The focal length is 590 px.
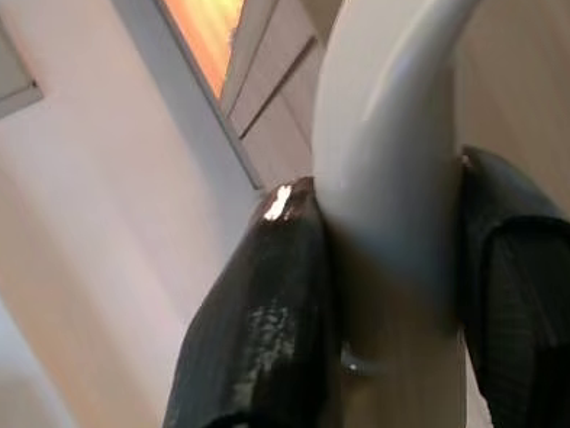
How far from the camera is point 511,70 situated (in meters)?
0.823

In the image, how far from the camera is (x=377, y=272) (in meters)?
0.078

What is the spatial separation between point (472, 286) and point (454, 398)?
0.027 meters

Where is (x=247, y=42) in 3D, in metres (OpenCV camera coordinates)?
(-0.077, -0.355, 1.205)

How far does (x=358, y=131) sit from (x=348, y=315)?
0.028 meters

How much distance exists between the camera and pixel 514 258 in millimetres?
63

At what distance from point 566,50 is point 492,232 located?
900mm

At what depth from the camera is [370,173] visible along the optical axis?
7.1cm

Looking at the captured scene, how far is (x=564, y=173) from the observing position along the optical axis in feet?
2.734

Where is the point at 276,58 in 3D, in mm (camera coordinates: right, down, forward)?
(-15, -285, 1066)

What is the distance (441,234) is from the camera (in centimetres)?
7.5

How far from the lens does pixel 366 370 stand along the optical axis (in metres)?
0.088

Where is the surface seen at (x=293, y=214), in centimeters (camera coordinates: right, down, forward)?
(0.1, 0.0, 7.4)

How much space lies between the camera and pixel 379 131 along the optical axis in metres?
0.068

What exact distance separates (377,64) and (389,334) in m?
0.038

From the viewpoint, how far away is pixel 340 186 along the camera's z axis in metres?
0.075

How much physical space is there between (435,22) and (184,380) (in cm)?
4.7
